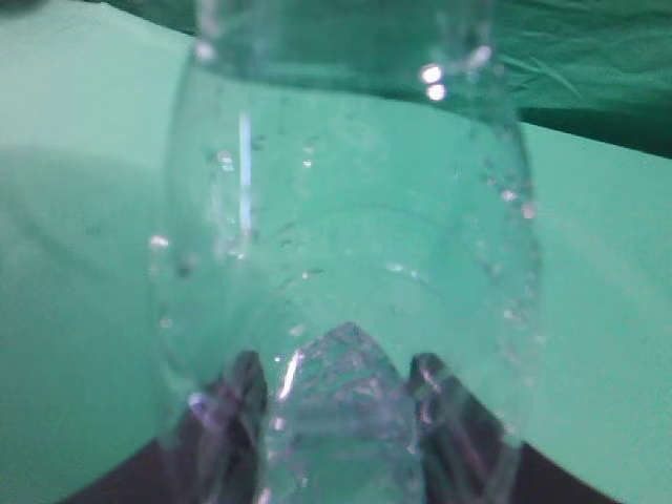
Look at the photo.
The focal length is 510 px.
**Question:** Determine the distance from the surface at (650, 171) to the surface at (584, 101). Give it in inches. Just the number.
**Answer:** 3.4

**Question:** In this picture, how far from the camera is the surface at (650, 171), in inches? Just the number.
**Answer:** 14.8

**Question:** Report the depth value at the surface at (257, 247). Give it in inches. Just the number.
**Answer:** 11.5

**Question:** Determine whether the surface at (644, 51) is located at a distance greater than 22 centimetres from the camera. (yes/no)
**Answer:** Yes

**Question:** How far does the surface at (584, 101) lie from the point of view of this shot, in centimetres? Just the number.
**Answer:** 42.9

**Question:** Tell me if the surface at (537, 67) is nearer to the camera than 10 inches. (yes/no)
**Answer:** No

